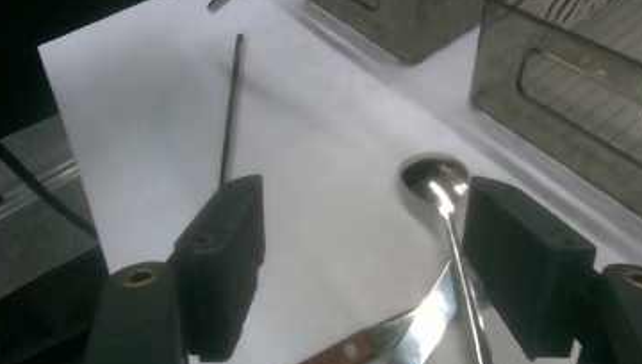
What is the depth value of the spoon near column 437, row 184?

I'd say 21.8 centimetres.

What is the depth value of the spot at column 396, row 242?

I'd say 20.8 centimetres.

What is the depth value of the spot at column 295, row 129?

I'd say 26.8 centimetres.

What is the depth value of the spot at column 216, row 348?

I'd say 7.2 centimetres.

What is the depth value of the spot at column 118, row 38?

I'd say 37.5 centimetres.

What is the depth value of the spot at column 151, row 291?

I'd say 6.3 centimetres.

